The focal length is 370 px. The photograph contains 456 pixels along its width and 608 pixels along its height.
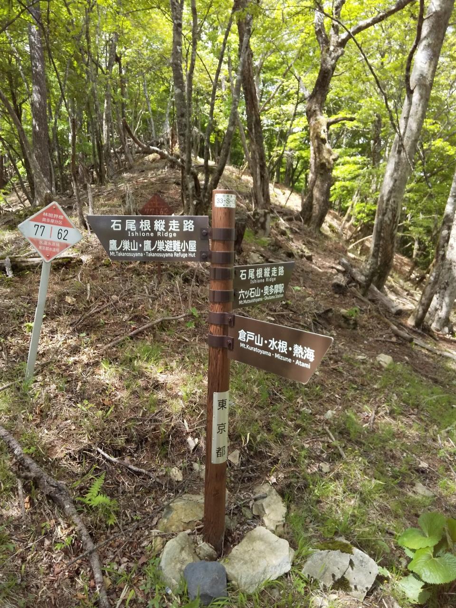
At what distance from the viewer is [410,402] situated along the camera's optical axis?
5051 mm

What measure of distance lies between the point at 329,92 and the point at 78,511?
16.5m

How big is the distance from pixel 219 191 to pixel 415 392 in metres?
4.55

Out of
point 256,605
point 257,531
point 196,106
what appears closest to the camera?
point 256,605

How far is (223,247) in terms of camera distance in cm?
230

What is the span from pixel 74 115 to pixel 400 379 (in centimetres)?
678

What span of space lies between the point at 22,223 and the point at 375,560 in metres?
4.15

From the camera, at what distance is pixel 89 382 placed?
12.5 feet

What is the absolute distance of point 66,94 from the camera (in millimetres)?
9625

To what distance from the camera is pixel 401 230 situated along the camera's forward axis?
19609 mm

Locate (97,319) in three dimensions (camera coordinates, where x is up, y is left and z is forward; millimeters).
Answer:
(-197, 1621, 4598)

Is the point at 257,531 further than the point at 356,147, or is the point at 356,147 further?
the point at 356,147

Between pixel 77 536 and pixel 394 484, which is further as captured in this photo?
pixel 394 484

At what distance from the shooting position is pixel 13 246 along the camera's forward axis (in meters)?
6.18

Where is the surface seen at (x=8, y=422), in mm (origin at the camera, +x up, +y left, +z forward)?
(-1063, 1958, 3314)

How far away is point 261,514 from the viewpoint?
9.96 ft

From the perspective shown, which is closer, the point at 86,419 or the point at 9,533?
the point at 9,533

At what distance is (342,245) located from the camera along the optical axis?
1330cm

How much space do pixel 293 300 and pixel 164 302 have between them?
262cm

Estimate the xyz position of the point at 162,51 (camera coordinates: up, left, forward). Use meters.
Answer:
(8.18, 2.13, 12.00)

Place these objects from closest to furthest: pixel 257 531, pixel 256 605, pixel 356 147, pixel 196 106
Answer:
pixel 256 605 < pixel 257 531 < pixel 196 106 < pixel 356 147

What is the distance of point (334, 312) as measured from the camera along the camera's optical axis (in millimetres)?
6980

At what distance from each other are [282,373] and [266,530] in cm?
149
